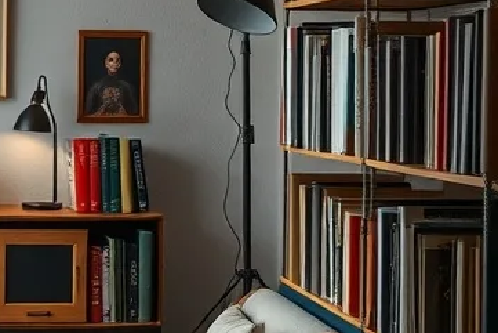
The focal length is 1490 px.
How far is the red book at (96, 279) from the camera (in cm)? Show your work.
Endpoints: (96, 245), (95, 323)
True span ≈ 32.0 cm
Span in pixels = √((96 − 95)² + (323 − 245)²) = 78 px
Depth = focal length × true span / span in pixels = 1490 × 32.0 / 78 = 611.3 cm
